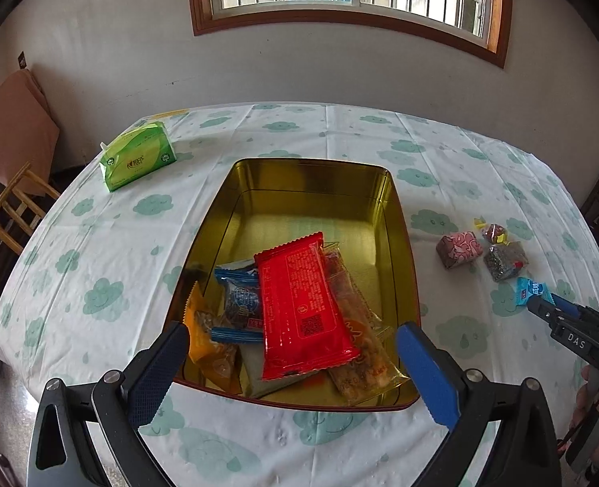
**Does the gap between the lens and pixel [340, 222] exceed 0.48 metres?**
no

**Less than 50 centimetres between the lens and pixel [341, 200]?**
yes

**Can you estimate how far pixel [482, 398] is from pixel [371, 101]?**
126 centimetres

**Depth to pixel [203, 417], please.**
15 centimetres

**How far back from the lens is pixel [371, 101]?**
102 centimetres

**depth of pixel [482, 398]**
5 centimetres

